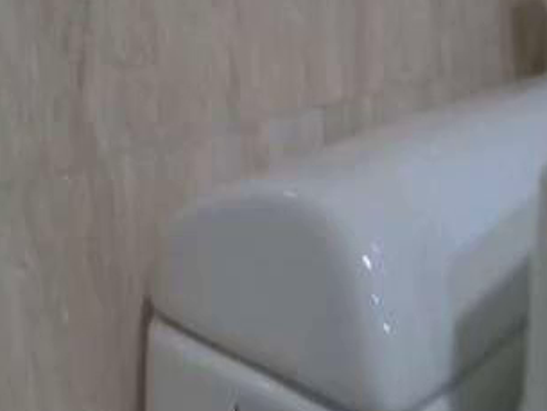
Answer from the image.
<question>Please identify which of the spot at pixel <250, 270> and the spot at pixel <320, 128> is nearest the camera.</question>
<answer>The spot at pixel <250, 270>.</answer>
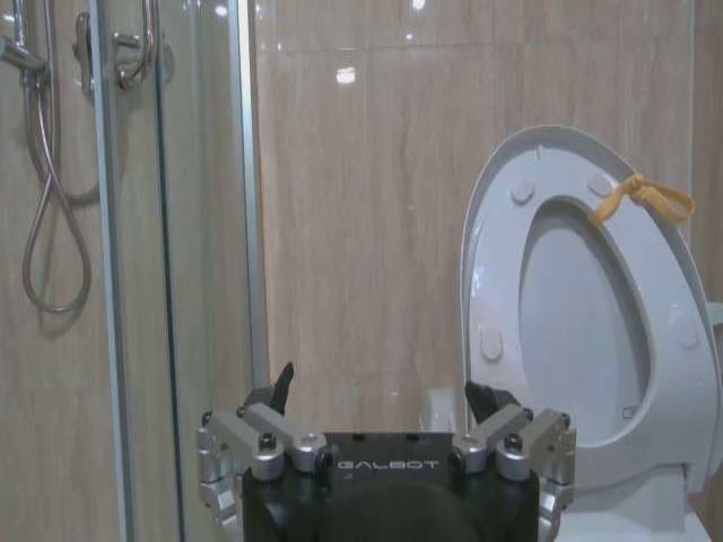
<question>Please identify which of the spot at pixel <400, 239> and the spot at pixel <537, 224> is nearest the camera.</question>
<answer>The spot at pixel <537, 224>.</answer>
